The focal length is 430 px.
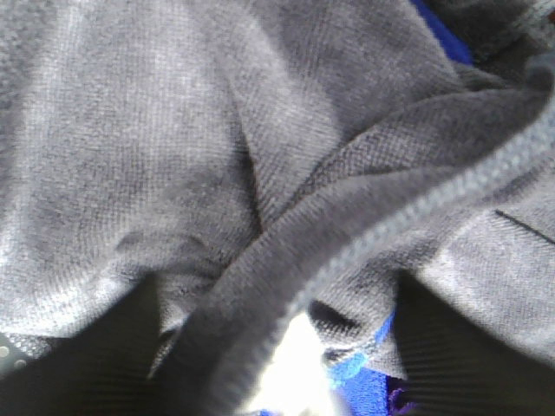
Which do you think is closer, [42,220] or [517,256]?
[42,220]

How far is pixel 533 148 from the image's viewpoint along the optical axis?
0.279ft

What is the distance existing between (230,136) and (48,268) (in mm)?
69

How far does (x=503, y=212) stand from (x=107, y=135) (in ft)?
0.45

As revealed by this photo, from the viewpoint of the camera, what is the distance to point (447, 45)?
0.13 meters

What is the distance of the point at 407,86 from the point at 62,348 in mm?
98

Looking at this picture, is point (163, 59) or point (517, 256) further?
point (517, 256)

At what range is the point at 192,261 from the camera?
0.451 feet

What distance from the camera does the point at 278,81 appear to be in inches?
4.68

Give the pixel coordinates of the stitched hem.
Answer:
(408, 217)

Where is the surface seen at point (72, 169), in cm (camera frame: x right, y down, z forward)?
(-6.0, -0.6, 12.7)

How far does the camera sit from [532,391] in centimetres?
6.4

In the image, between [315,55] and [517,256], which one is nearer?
[315,55]

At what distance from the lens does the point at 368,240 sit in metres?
0.08

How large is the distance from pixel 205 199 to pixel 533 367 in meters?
0.09

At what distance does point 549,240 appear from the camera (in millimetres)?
161

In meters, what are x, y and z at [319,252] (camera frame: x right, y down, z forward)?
(0.009, 0.012, 0.084)

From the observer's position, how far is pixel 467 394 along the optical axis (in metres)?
0.07
